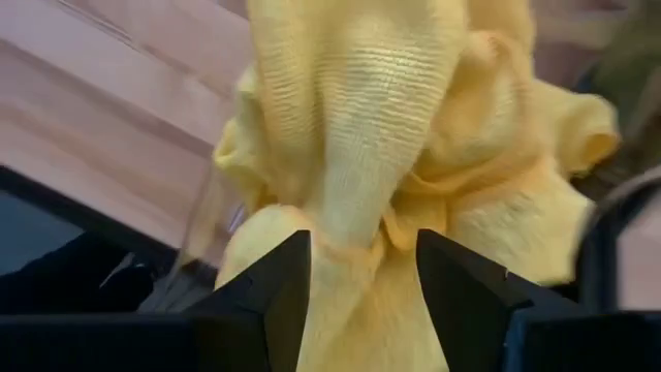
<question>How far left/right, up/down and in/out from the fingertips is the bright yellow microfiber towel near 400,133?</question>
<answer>0.4 in right, then 1.3 in up, then 0.6 in forward</answer>
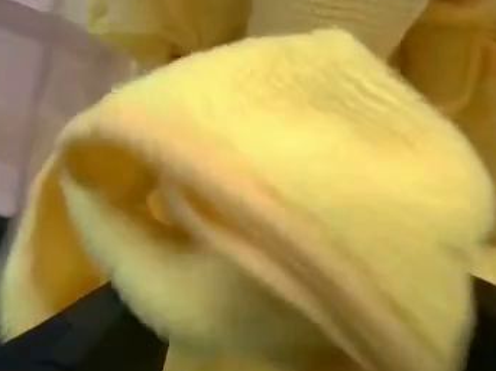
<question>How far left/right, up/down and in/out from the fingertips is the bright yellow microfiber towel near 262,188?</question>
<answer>0.3 in left, then 1.3 in up, then 1.2 in back</answer>
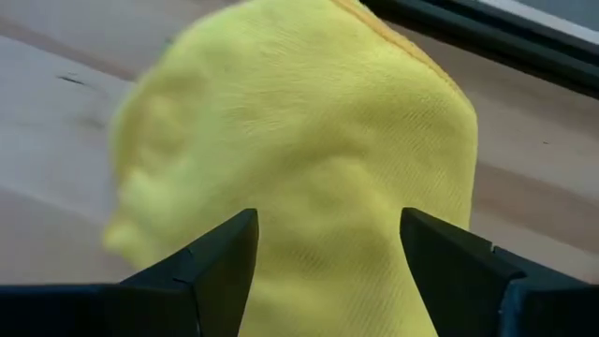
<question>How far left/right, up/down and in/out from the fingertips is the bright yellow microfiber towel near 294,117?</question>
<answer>0.6 in left, then 1.3 in up, then 0.7 in forward</answer>
